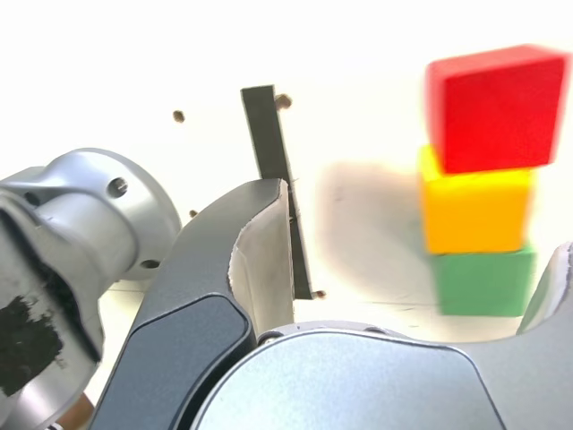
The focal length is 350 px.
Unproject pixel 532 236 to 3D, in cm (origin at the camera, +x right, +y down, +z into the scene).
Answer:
(13.7, 1.1, 19.0)

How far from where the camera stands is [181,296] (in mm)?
75

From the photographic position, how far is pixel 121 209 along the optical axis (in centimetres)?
22.0

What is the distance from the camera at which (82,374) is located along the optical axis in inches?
7.47

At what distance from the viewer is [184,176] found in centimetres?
22.3

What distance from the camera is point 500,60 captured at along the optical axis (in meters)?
0.13

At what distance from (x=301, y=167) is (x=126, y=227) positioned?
0.386 feet

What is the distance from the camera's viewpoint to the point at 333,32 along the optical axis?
0.16 m

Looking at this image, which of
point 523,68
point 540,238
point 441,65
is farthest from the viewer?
point 540,238

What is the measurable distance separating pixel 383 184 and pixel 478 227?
0.186 ft

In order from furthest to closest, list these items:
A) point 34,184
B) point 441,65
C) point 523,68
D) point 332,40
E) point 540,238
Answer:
point 34,184 > point 540,238 > point 332,40 > point 441,65 > point 523,68

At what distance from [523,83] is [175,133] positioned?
0.17 m

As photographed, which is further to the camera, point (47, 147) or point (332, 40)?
point (47, 147)

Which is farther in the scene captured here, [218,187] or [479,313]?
[218,187]

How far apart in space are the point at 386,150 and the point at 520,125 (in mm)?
65

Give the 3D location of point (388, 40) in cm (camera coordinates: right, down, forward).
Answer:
(4.8, -8.0, 15.9)

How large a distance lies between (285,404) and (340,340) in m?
0.01

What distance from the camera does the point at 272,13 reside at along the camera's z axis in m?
0.17

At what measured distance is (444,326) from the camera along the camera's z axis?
23.7cm

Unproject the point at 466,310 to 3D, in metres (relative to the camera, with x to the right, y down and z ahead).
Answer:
(0.096, 0.050, 0.182)

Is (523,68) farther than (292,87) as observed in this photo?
No

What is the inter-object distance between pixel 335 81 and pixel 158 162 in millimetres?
121

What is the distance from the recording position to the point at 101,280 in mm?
204
